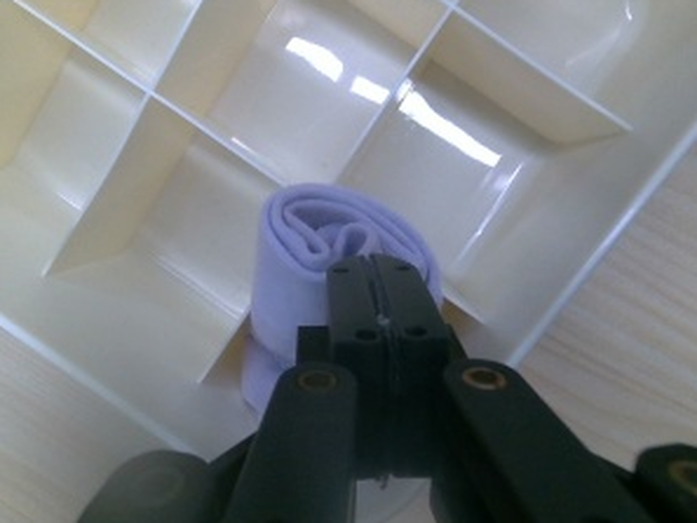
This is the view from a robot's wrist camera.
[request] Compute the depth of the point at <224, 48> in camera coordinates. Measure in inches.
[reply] 6.5 inches
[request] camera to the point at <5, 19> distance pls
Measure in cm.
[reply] 15.0 centimetres
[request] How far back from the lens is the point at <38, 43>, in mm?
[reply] 169 millimetres
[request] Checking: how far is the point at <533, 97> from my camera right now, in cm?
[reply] 15.4 centimetres
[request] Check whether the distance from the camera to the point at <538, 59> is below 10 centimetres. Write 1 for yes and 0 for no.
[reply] 0
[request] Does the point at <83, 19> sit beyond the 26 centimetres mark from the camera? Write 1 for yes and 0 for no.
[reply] 0
